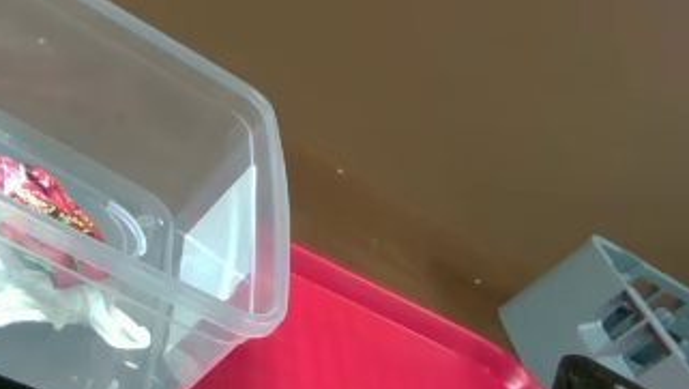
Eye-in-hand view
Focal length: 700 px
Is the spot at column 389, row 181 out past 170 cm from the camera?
Nope

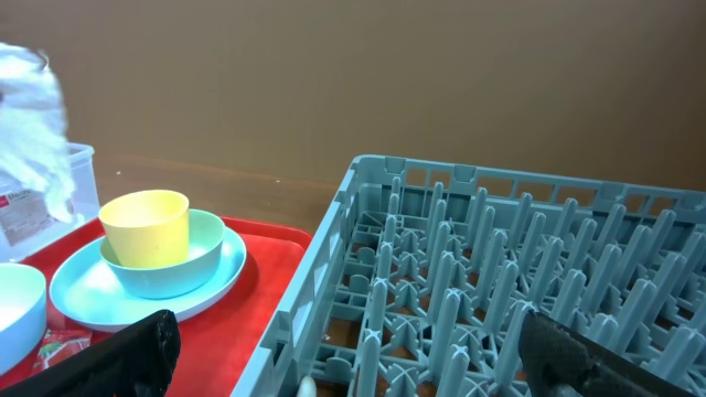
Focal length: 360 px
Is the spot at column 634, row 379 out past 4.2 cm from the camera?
Yep

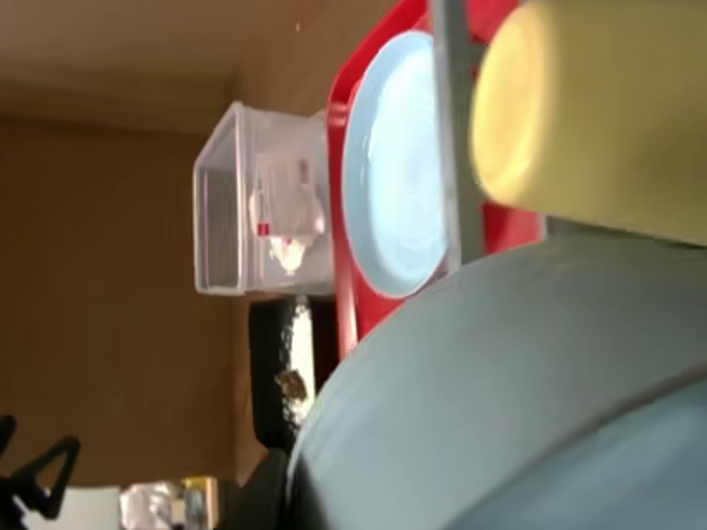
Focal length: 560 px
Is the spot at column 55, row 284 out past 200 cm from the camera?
Nope

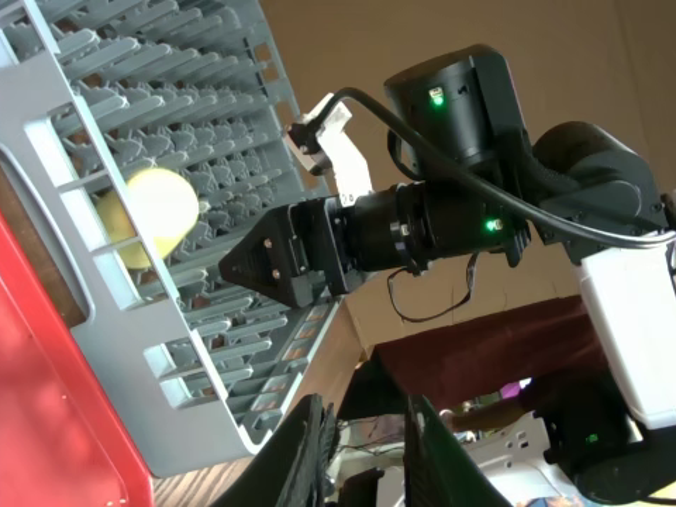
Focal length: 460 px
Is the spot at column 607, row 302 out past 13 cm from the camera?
Yep

